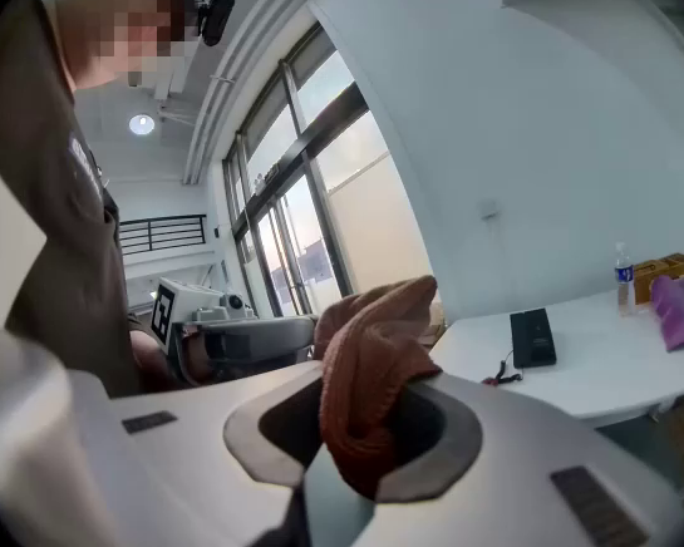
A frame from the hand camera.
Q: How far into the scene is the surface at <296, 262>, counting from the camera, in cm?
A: 226.7cm
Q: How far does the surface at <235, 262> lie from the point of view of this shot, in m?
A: 3.364m
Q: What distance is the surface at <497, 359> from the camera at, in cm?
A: 44.7cm
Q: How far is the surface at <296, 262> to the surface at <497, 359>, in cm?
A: 212.4cm
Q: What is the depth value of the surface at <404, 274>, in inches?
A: 55.7in
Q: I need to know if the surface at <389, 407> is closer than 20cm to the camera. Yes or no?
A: Yes
